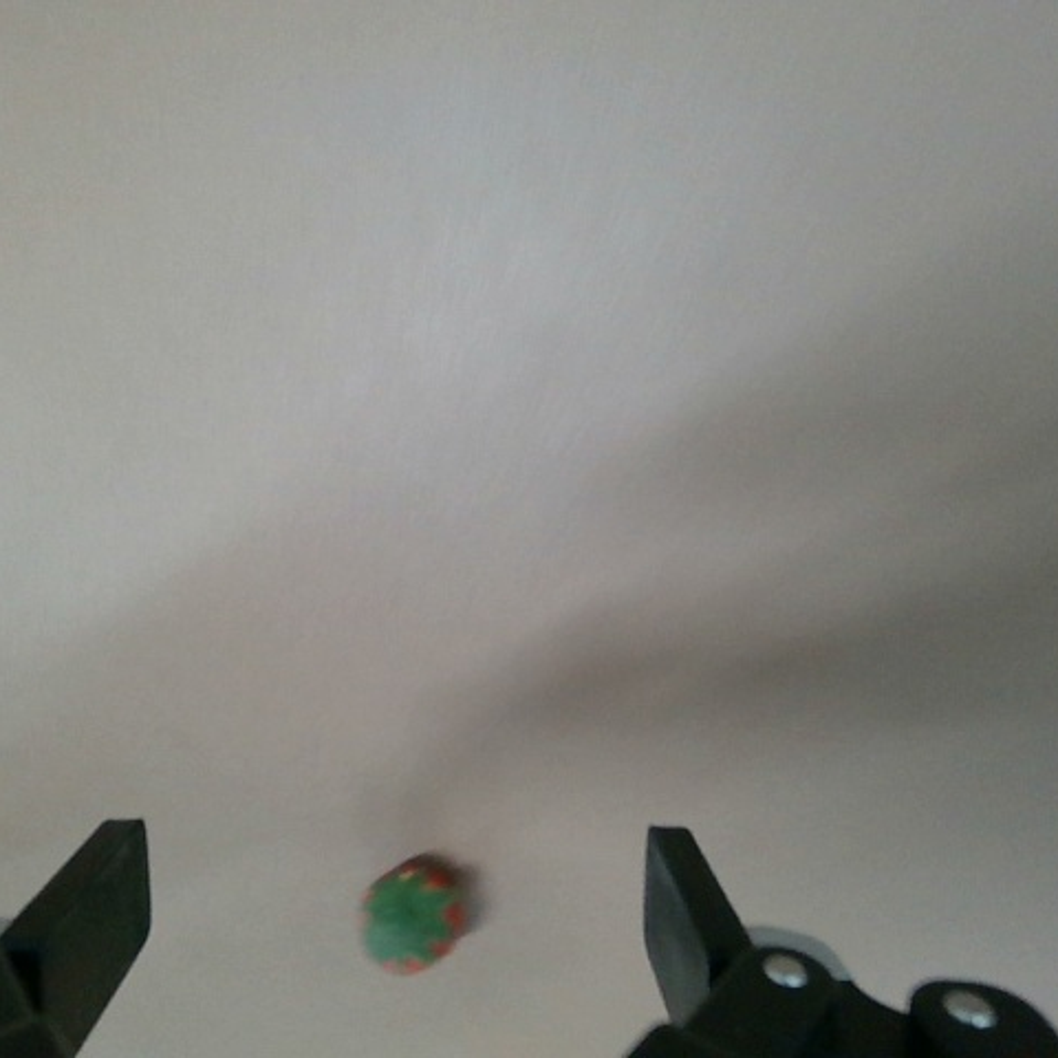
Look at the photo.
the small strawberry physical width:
4.0 centimeters.
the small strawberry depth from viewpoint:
26.7 centimeters.
